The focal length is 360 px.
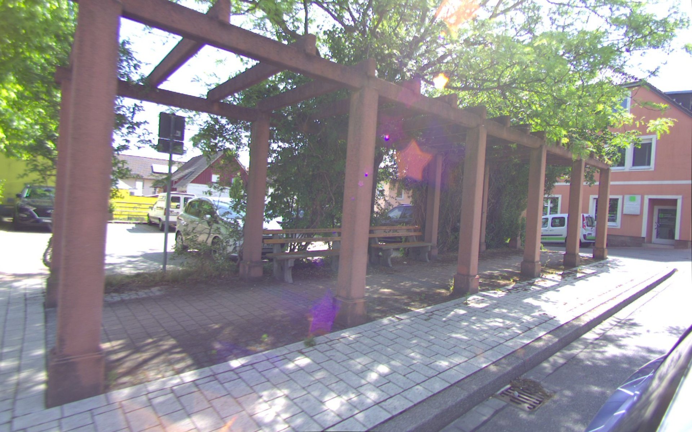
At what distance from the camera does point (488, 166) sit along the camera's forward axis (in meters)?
11.2

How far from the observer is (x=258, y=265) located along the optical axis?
18.4ft

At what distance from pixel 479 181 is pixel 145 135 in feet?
30.4

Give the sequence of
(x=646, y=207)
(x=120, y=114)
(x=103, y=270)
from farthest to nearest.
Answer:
1. (x=646, y=207)
2. (x=103, y=270)
3. (x=120, y=114)

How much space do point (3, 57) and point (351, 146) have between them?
566 cm

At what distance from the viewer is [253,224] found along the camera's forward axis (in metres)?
6.47

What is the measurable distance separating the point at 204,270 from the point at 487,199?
915 cm

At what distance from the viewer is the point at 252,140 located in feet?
22.2

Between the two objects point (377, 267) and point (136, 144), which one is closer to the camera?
point (136, 144)

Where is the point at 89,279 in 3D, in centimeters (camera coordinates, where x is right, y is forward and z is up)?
(-390, 555, -101)

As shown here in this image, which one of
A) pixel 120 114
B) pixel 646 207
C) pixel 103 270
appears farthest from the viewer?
pixel 646 207

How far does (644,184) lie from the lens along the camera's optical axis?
60.0 feet

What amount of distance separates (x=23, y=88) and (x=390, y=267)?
21.5 ft

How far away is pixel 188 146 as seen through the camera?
587 cm

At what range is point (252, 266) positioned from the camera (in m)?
5.76

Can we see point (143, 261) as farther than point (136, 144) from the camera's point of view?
Yes

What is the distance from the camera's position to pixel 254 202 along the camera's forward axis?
663cm

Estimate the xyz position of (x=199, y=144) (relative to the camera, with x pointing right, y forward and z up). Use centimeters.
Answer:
(-231, 584, 106)

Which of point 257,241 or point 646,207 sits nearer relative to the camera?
point 257,241

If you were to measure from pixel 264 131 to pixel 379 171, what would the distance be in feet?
10.9

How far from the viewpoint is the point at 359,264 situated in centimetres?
788

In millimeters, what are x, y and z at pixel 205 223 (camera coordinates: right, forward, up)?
(-2289, 6010, -181)

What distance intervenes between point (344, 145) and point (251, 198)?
6.82ft
